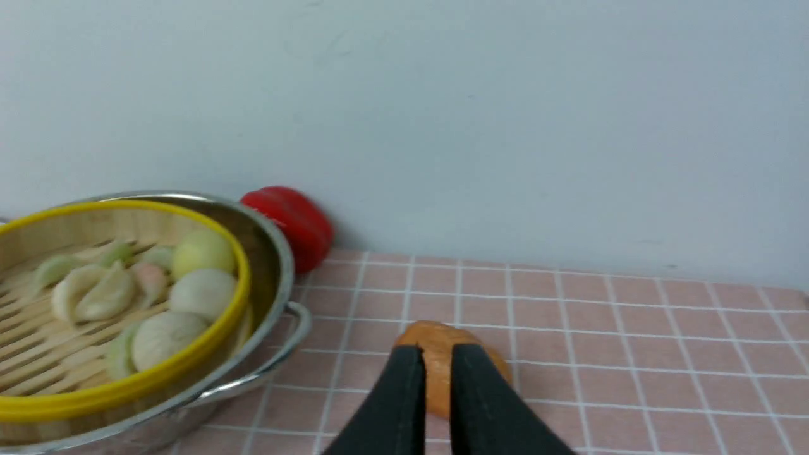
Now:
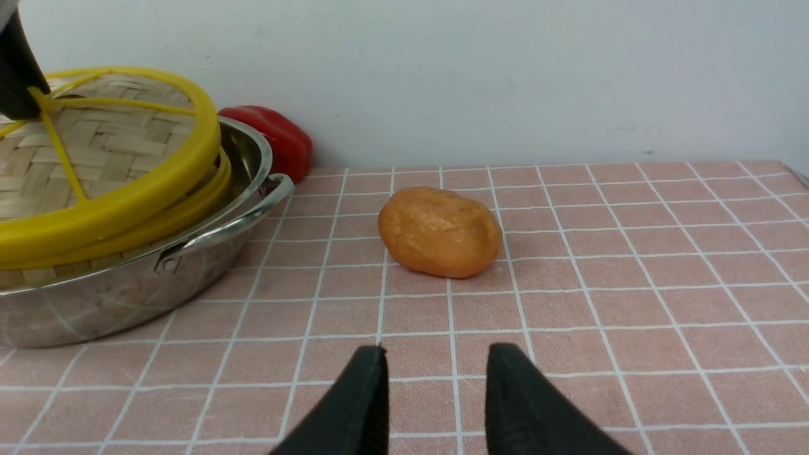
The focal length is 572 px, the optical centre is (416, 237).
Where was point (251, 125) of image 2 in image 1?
[273, 216]
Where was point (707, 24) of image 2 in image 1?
[745, 160]
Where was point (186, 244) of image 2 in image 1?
[200, 396]
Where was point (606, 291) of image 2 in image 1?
[609, 453]
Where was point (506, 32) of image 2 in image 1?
[537, 146]
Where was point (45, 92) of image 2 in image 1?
moved
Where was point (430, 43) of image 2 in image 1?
[458, 148]
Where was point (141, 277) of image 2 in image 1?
[152, 429]
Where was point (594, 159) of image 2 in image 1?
[613, 266]
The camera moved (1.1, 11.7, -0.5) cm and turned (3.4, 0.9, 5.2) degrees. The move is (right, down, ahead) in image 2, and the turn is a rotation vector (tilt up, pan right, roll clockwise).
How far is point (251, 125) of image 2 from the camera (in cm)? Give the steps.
Same point in image 1: (273, 216)
Lens distortion: small
Corrected for the turn = (273, 216) rotated by (-3.4, -0.9, -5.2) degrees = (264, 263)
Shift in y = 263 - 125 = 138 px
Pixels from centre = 263 - 237 = 26 px
Depth = (focal length * move down - pixels from centre * move ahead) / shift = (572 * 11.7 - 26 * (-0.5)) / 138 = (6692.4 - (-13)) / 138 = 6705.4 / 138 = 48.6 cm
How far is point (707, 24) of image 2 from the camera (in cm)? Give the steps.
Same point in image 1: (745, 160)
Lens distortion: small
Corrected for the turn = (745, 160) rotated by (-3.4, -0.9, -5.2) degrees = (724, 166)
Shift in y = 166 - 24 = 142 px
Pixels from centre = 166 - 237 = -71 px
Depth = (focal length * move down - pixels from centre * move ahead) / shift = (572 * 11.7 - (-71) * (-0.5)) / 142 = (6692.4 - 35.5) / 142 = 6656.9 / 142 = 46.9 cm
